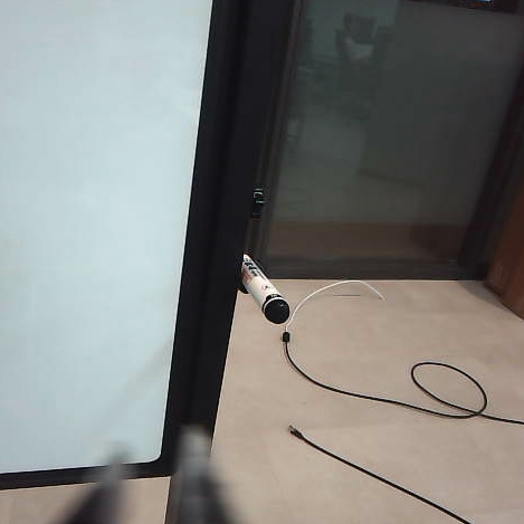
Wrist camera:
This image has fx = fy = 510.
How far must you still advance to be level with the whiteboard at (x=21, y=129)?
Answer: It's 0.21 m.
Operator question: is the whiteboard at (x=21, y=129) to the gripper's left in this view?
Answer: Yes.
